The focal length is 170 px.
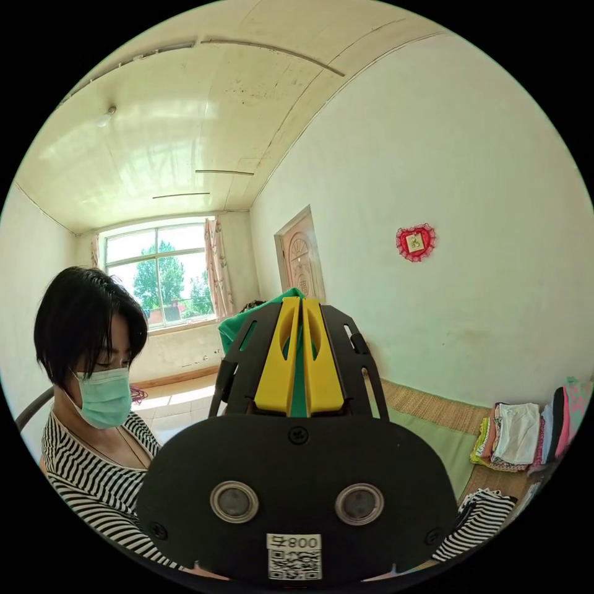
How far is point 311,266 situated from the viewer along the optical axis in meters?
1.91

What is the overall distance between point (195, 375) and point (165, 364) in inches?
23.16

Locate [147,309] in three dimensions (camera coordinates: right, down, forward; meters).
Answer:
(-2.650, 0.146, 2.392)

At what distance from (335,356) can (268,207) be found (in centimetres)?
280.2

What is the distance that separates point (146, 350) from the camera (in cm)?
224.2

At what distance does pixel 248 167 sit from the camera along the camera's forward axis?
1904 millimetres

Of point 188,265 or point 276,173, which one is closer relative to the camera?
point 276,173

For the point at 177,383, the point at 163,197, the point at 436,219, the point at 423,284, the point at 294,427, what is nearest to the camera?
the point at 294,427

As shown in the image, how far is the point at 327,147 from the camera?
1236 mm

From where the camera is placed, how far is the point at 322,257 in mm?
1637

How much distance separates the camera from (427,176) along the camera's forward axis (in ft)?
2.21

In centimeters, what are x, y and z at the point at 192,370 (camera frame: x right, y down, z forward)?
(-186.7, 125.1, 262.5)

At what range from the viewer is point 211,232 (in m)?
2.74

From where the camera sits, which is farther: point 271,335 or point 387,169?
point 387,169

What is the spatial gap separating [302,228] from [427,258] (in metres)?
1.44

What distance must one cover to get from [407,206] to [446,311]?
26.18 inches

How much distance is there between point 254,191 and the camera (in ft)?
8.28

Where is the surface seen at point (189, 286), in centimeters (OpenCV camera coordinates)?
(-193.4, -26.4, 276.8)

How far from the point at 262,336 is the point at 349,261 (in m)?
1.39

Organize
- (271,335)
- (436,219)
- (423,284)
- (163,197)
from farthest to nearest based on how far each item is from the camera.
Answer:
(163,197)
(423,284)
(436,219)
(271,335)

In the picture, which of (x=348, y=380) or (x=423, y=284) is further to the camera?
(x=423, y=284)

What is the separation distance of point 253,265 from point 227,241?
2.196 feet

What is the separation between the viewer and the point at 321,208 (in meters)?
1.50
